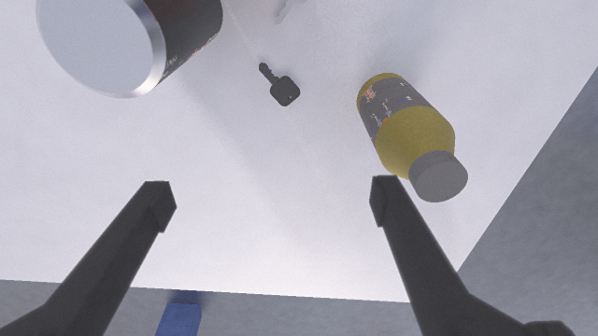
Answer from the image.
Prompt: How far to go forward till I'm level with the bottle?
Options: 3 inches | 6 inches | 1 inch | 12 inches
Response: 3 inches

Prompt: How far is it, along the gripper's heading, from the fingertips to the key at x=280, y=86?
Options: 15 inches | 7 inches | 33 inches
Response: 7 inches

Prompt: Is the bottle left or right of the robot hand?
Options: left | right
Response: right

Prompt: Distance the end effector must still advance to come level with the can?
Options: 9 inches | 5 inches | 2 inches | 3 inches
Response: 2 inches

Prompt: Looking at the gripper, is the can off to its left or its right?
Options: left | right
Response: left

